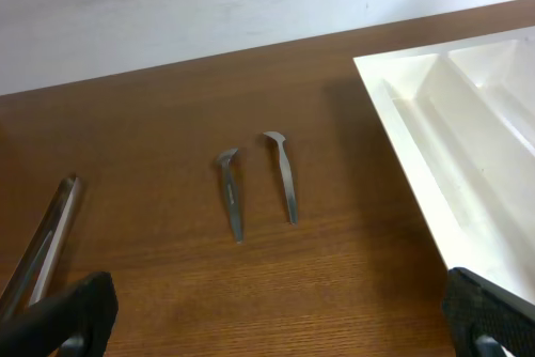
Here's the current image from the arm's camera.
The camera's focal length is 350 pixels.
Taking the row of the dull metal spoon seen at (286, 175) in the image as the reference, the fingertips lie below it.
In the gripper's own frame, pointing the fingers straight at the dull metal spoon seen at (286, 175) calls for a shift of 4 millimeters to the right and 85 millimeters down.
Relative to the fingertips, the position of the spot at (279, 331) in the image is lower.
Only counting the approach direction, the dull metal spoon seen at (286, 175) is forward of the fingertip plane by 227 millimeters.
